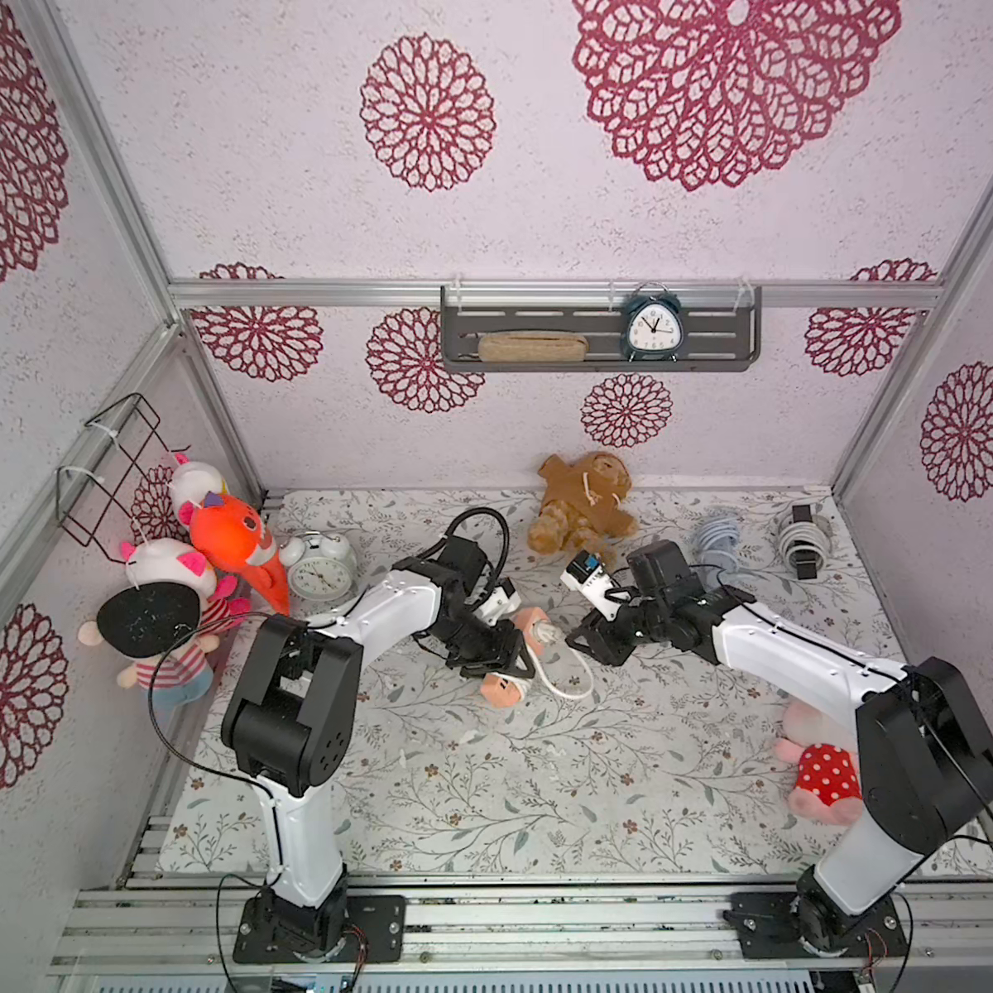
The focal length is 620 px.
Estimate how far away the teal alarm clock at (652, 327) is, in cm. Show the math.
True size ≈ 9.6 cm
Edges: (652, 294), (652, 360)
Size in the image = 360 - 294 = 66 px
Depth = focal length * true size / size in the image = 620 * 9.6 / 66 = 90.2 cm
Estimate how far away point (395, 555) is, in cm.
114.0
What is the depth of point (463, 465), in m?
1.239
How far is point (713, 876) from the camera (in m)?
0.808
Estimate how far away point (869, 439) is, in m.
1.154
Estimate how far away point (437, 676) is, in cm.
98.4
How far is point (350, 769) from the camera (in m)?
0.887
